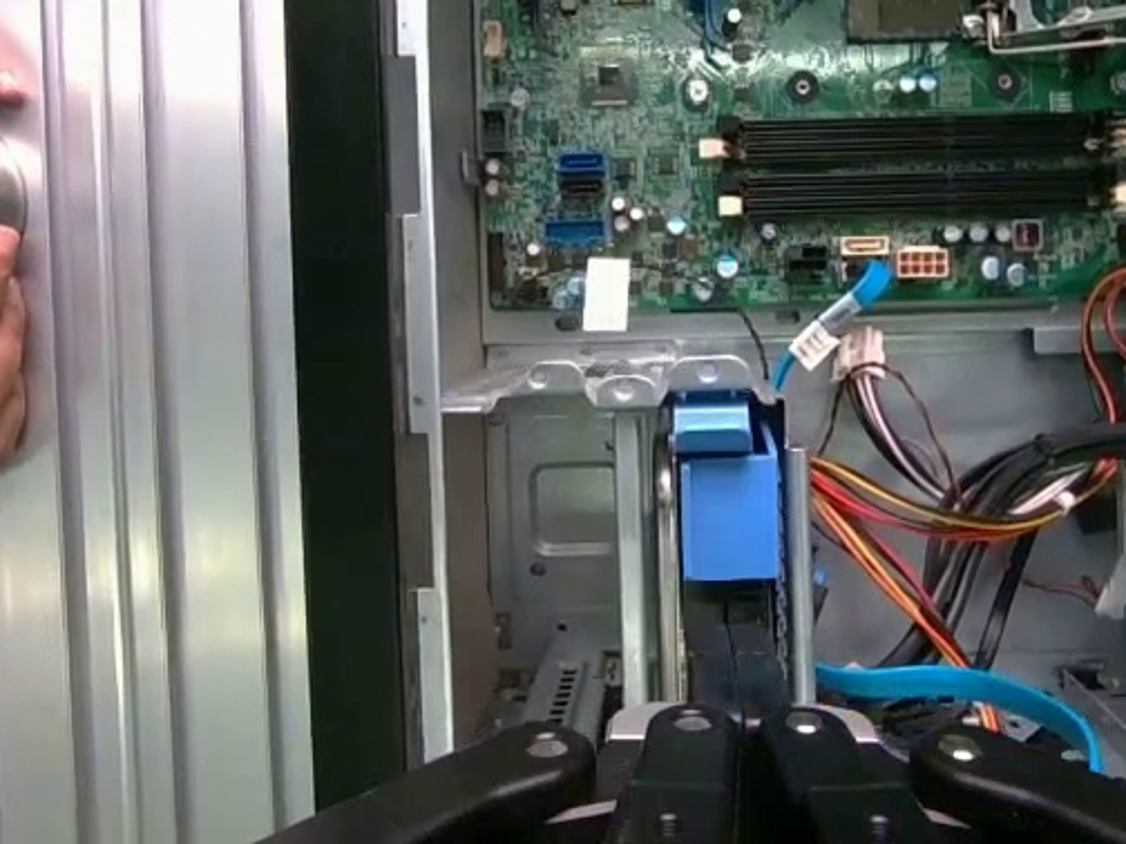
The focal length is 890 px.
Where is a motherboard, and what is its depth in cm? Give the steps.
Pixel: (754, 90)
Edge pixels: (479, 42), (1103, 35)
Span in the image = sqrt((1103 - 479)^2 + (42 - 35)^2) = 624 px
Physical span: about 22.6 cm
Distance from the camera = focal length * physical span / span in the image = 890 * 22.6 / 624 = 32.2 cm
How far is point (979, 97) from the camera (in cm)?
32.5
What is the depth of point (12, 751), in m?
0.351
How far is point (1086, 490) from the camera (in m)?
0.290
